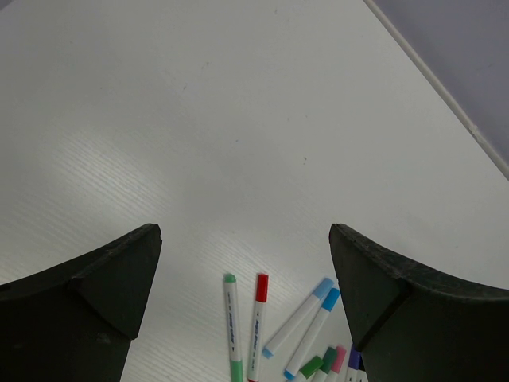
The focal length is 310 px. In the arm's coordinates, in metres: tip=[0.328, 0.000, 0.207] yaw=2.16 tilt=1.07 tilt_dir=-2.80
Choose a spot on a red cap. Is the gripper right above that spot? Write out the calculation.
Red cap: at (262, 286)
Going straight down, the gripper lands at: (173, 233)
Offset right in the picture ≈ 0.102 m
Offset up in the picture ≈ -0.060 m
Picture right, in the arm's axes = (cos(yaw), sin(yaw)) = (cos(2.16), sin(2.16)) = (-0.556, 0.831)
Picture up, in the arm's axes = (-sin(yaw), cos(yaw)) = (-0.831, -0.556)
Move = offset right × picture right + offset up × picture up = 0.102 × (-0.556, 0.831) + (-0.060) × (-0.831, -0.556) = (-0.007, 0.118) m
Goal = tip + move = (0.328, 0.000) + (-0.007, 0.118) = (0.321, 0.118) m
Distance to move = √((-0.007)² + 0.118²) = 0.118 m
Lined up (within 0.02 m)? 0.118 ≥ 0.02, so no
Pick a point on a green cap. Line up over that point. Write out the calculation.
Green cap: at (313, 365)
Going straight down, the gripper lands at: (173, 233)
Offset right in the picture ≈ 0.173 m
Offset up in the picture ≈ -0.161 m
Picture right, in the arm's axes = (cos(yaw), sin(yaw)) = (cos(2.16), sin(2.16)) = (-0.556, 0.831)
Picture up, in the arm's axes = (-sin(yaw), cos(yaw)) = (-0.831, -0.556)
Move = offset right × picture right + offset up × picture up = 0.173 × (-0.556, 0.831) + (-0.161) × (-0.831, -0.556) = (0.038, 0.233) m
Goal = tip + move = (0.328, 0.000) + (0.038, 0.233) = (0.366, 0.233) m
Distance to move = √(0.038² + 0.233²) = 0.236 m
Lined up before moving (within 0.02 m)? 0.236 ≥ 0.02, so no
